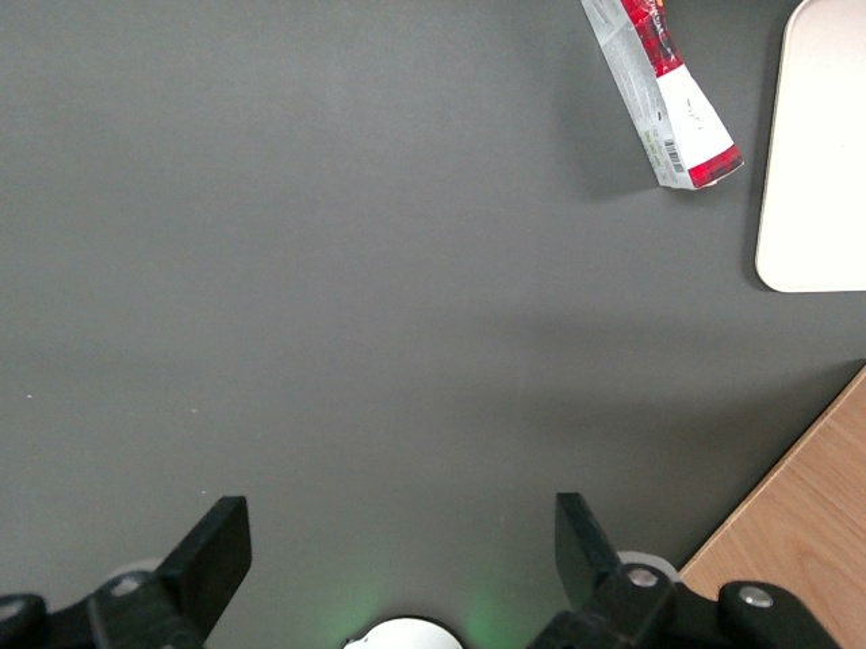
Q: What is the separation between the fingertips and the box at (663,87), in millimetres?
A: about 376 mm
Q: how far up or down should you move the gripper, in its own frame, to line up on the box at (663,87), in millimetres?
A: 195 mm up
